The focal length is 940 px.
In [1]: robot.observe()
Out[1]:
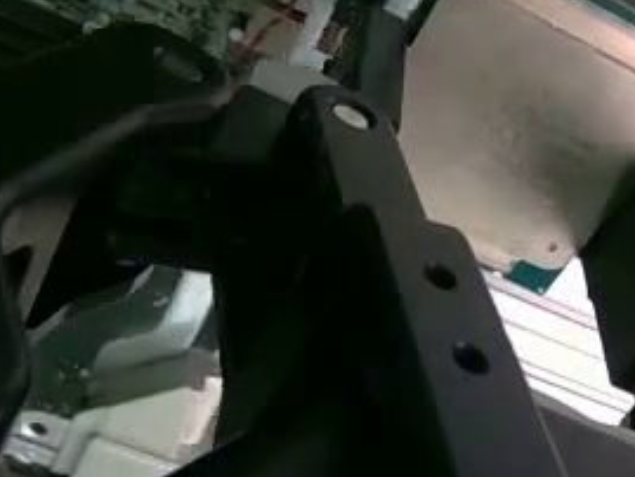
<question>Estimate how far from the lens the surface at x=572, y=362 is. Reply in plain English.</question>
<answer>Looks like 17.7 inches.</answer>
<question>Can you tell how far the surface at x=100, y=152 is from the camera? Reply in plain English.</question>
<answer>Roughly 3.6 inches.</answer>
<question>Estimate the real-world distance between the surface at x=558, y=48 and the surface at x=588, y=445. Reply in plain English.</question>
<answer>Best guess: 2.6 inches.</answer>
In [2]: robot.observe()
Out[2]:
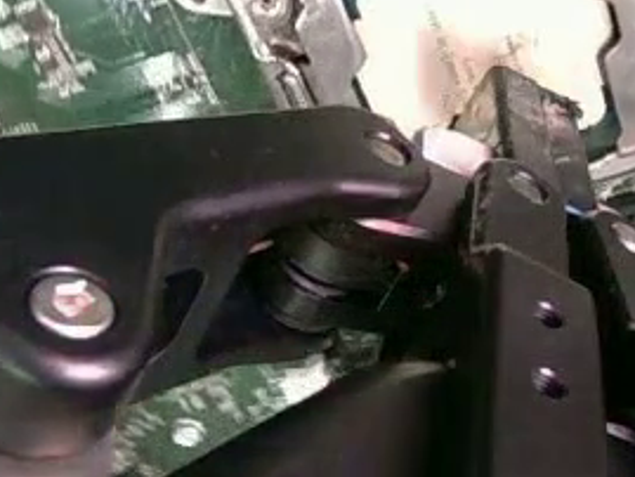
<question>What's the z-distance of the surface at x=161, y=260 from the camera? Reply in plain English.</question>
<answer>Somewhere near 3.2 inches.</answer>
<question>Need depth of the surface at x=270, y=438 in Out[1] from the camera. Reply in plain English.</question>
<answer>Looks like 3.0 inches.</answer>
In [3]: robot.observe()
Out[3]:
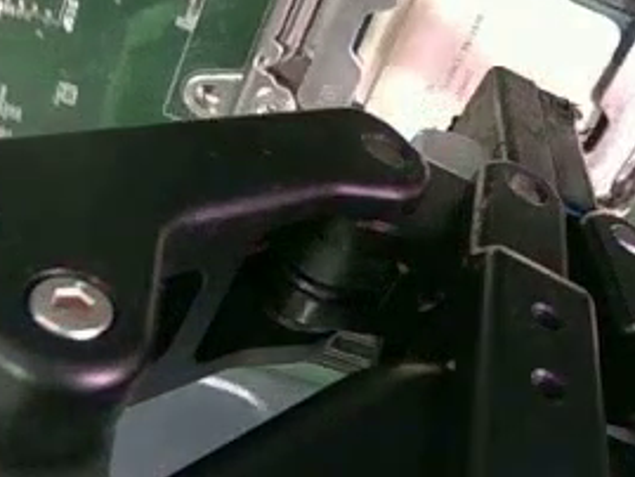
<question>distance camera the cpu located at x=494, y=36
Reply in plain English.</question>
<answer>It's 6.7 inches away.</answer>
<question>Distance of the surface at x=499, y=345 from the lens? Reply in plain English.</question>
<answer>Somewhere near 3.3 inches.</answer>
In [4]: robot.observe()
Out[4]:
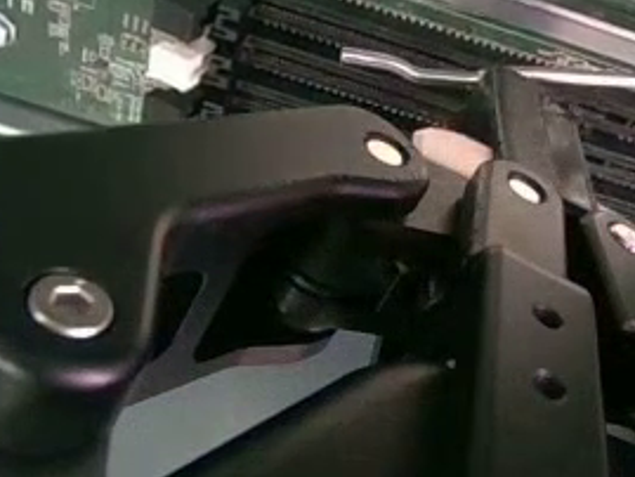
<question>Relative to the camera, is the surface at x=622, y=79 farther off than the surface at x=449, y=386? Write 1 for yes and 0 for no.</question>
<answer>1</answer>
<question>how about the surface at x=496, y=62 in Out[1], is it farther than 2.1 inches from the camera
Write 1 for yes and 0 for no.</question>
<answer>1</answer>
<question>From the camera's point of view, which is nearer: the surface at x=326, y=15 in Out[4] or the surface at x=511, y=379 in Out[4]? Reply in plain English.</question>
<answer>Should be the surface at x=511, y=379 in Out[4].</answer>
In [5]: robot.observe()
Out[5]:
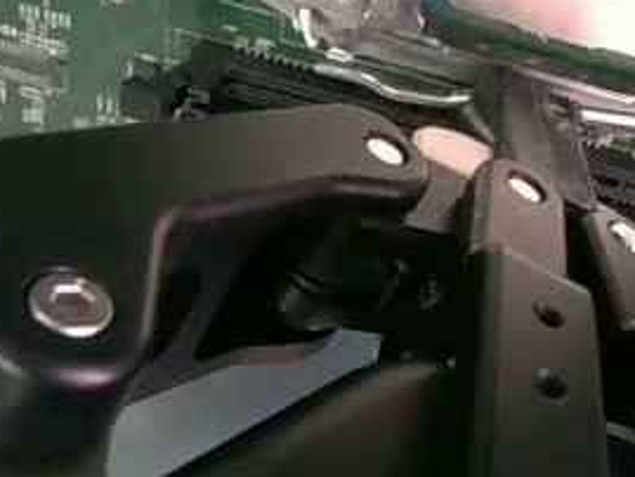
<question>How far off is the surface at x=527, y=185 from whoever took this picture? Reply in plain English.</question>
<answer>That's 4.7 inches.</answer>
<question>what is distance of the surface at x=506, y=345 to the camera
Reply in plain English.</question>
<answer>It's about 3.3 inches away.</answer>
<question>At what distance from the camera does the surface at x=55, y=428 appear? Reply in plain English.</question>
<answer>Close to 2.8 inches.</answer>
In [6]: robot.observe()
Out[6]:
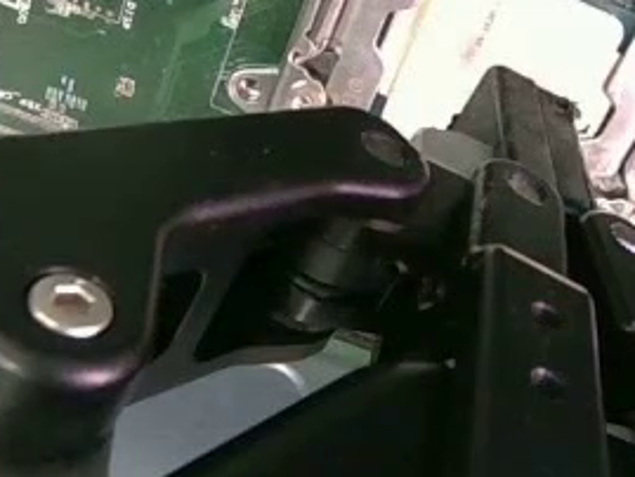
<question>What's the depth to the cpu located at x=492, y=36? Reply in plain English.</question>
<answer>The depth is 7.3 inches.</answer>
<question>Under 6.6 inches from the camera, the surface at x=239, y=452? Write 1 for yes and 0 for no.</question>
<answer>1</answer>
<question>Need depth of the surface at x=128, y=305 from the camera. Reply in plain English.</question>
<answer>Approximately 3.0 inches.</answer>
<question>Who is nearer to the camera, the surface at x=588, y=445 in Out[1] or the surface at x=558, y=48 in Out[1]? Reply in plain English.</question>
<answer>The surface at x=588, y=445 in Out[1], it seems.</answer>
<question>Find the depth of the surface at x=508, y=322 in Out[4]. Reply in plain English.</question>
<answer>Depth: 3.4 inches.</answer>
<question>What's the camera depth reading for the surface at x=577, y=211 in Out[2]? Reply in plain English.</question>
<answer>5.2 inches or so.</answer>
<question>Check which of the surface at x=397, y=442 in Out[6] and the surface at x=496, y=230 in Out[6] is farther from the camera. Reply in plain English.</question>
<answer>The surface at x=496, y=230 in Out[6], by depth.</answer>
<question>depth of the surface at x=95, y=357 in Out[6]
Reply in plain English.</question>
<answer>It's about 2.8 inches away.</answer>
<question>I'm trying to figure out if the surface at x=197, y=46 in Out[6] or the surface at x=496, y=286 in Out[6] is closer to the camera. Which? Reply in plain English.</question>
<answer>Closer: the surface at x=496, y=286 in Out[6]</answer>
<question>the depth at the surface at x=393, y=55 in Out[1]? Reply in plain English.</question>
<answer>Close to 5.2 inches.</answer>
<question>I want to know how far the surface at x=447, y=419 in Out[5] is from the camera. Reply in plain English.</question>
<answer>I'd say 3.2 inches.</answer>
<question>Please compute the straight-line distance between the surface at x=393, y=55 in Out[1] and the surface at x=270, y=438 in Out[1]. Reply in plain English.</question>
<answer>It's about 2.8 inches.</answer>
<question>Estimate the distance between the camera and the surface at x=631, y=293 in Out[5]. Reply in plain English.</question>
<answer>The depth is 4.2 inches.</answer>
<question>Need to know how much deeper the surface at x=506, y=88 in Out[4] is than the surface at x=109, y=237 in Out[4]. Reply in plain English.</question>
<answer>2.3 inches farther.</answer>
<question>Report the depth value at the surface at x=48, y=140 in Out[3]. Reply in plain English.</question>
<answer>The camera is 3.5 inches from the surface at x=48, y=140 in Out[3].</answer>
